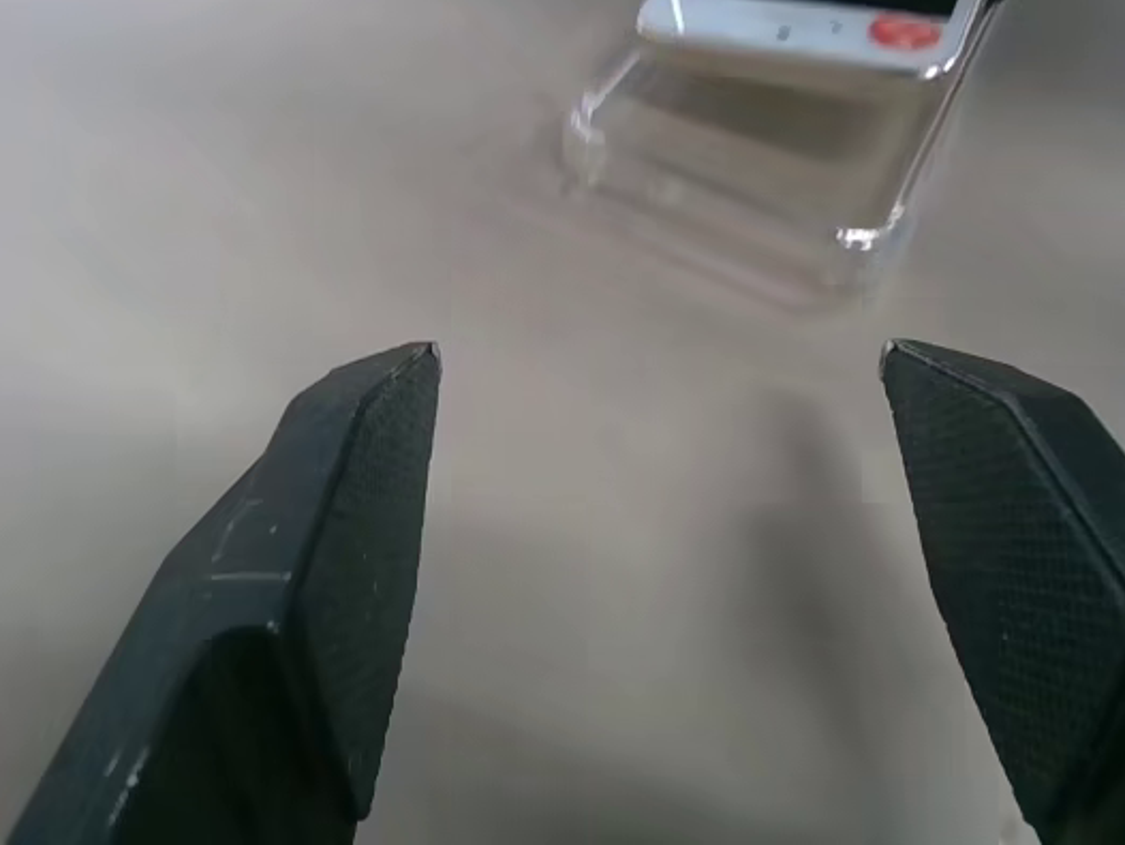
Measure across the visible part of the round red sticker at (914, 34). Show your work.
Real span ≈ 1.1 cm
Opposite edges: (870, 28), (940, 38)
Apparent span = √((940 − 870)² + (38 − 28)²) = 71 px
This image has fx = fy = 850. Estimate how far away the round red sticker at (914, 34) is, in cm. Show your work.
Distance from the camera = focal length × real span ÷ apparent span = 850 × 1.1 ÷ 71 = 13.2 cm
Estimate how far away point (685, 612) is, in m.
0.098
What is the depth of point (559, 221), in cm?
14.2
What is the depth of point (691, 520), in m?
0.106
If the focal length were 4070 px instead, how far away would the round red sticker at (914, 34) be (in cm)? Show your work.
Distance from the camera = focal length × real span ÷ apparent span = 4070 × 1.1 ÷ 71 = 63.1 cm
